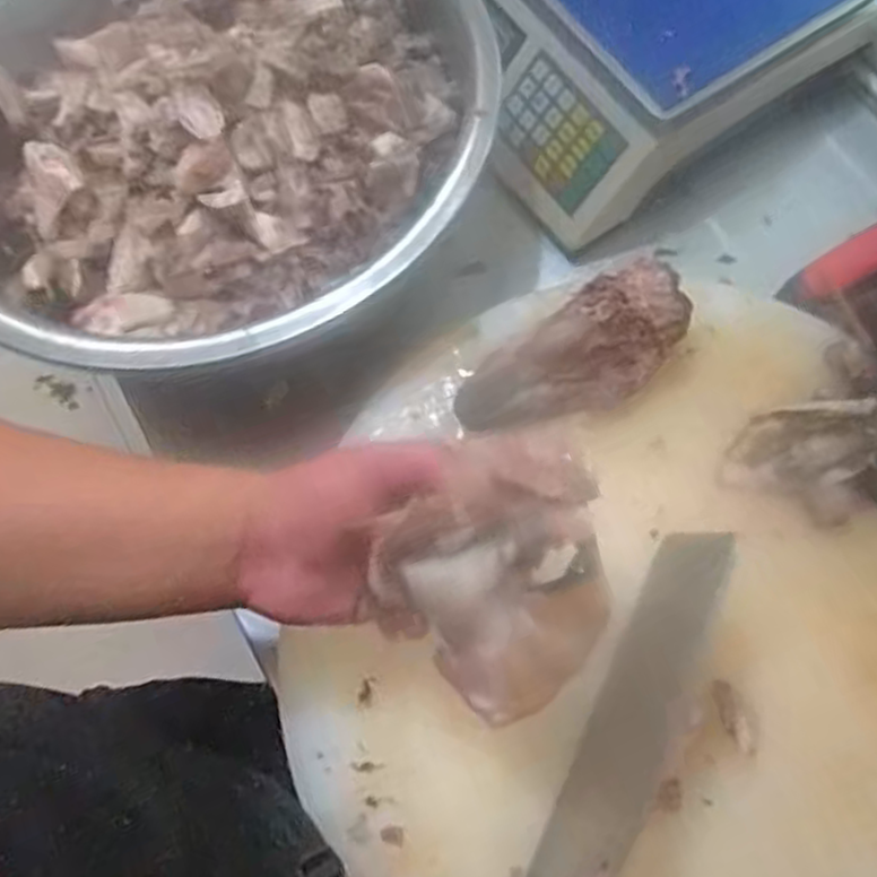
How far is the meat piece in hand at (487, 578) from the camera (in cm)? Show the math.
Edge pixels: (490, 436), (492, 726)
Actual span ≈ 13.5 cm
Span in pixels = sqrt((492 - 490)^2 + (726 - 436)^2) = 290 px
Focal length ≈ 800 px
Distance = focal length * actual span / span in pixels = 800 * 13.5 / 290 = 37.2 cm
